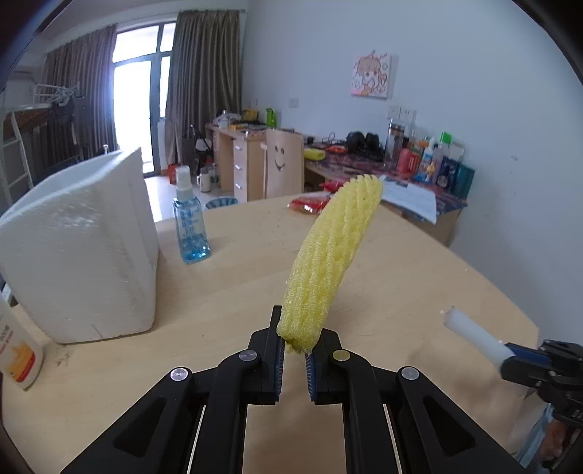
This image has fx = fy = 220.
### Along the viewing direction, how far away is pixel 212,146? Measure in feet.
7.8 feet

### Is pixel 170,115 further back in the scene than pixel 264,81?
Yep

### i need the depth for pixel 263,273
Measure in feet.
0.9 feet

### Is pixel 337,324 or pixel 426,201 the nearer one?
Pixel 337,324

### 19 feet: is pixel 158,154 farther than that from the camera?
Nope

### Find the distance between pixel 337,324 and pixel 170,115. Measure in feet.
11.3 feet

